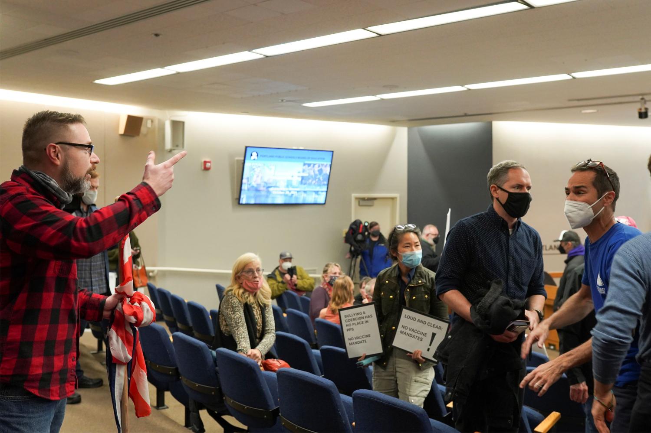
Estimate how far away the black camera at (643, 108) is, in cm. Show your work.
Edges: (643, 97), (643, 119)
Real size ≈ 33.9 cm
Size in pixels = 119 - 97 = 22 px
Focal length ≈ 570 px
Depth = focal length × real size / size in pixels = 570 × 33.9 / 22 = 878.3 cm
